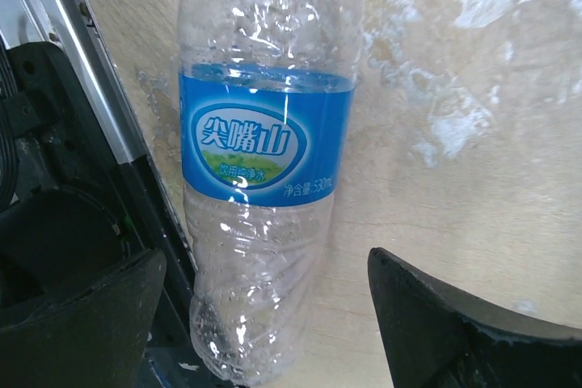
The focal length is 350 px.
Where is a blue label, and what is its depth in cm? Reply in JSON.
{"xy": [263, 137], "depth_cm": 10.8}
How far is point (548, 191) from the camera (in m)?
0.155
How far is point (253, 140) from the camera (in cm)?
10.9
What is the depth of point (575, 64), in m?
0.132
